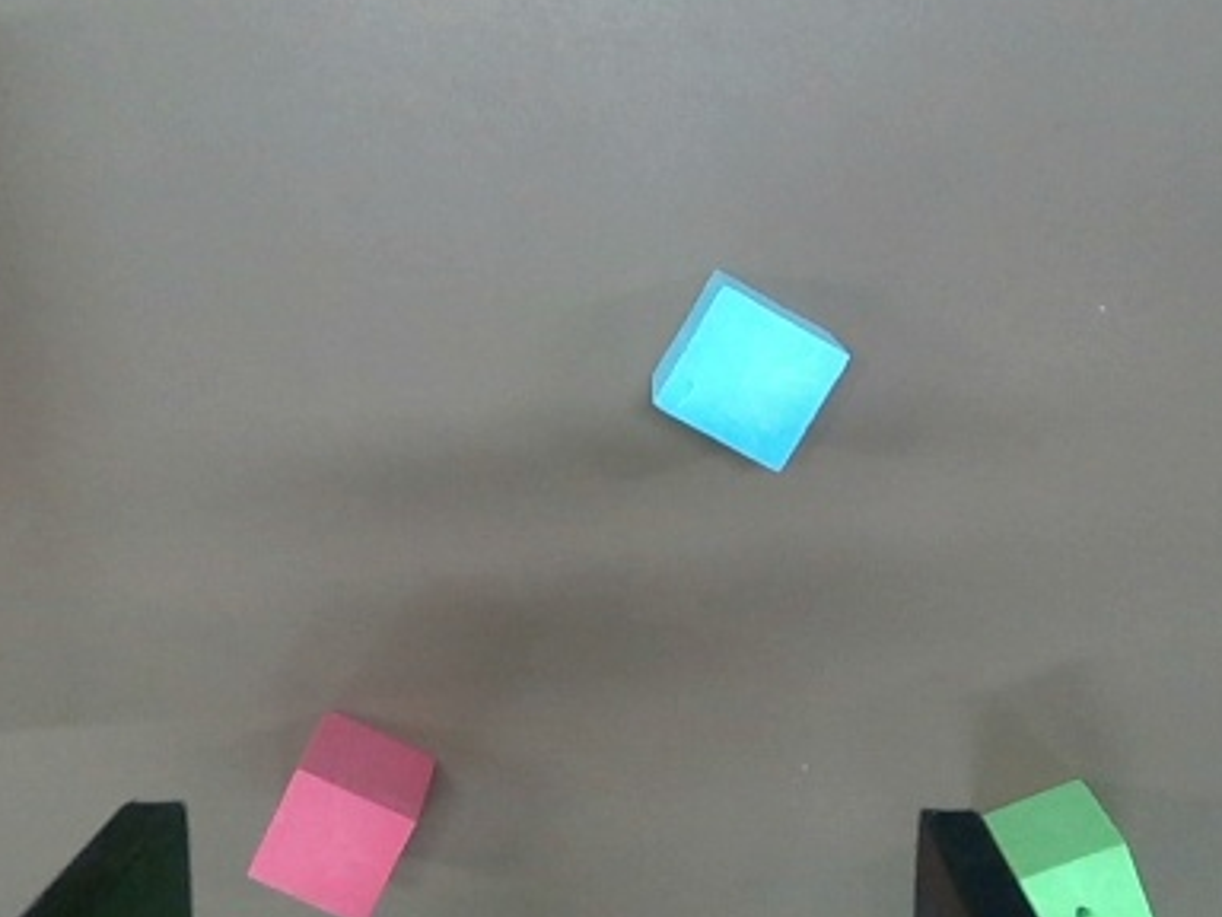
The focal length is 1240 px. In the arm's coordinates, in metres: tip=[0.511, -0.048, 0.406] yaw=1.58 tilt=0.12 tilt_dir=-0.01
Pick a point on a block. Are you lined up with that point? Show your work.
Block: at (749, 370)
Spot straight below the gripper: (616, 322)
Error right in the picture ≈ 0.056 m
Error up in the picture ≈ -0.011 m
Picture right, in the arm's axes = (cos(yaw), sin(yaw)) = (cos(1.58), sin(1.58)) = (-0.009, 1.000)
Picture up, in the arm's axes = (-sin(yaw), cos(yaw)) = (-1.000, -0.009)
Move = error right × picture right + error up × picture up = 0.056 × (-0.009, 1.000) + (-0.011) × (-1.000, -0.009) = (0.010, 0.056) m
New position = tip + move = (0.511, -0.048) + (0.010, 0.056) = (0.521, 0.008) m
Length of the move = √(0.010² + 0.056²) = 0.057 m
Lined up (within 0.02 m)? 0.057 ≥ 0.02, so no
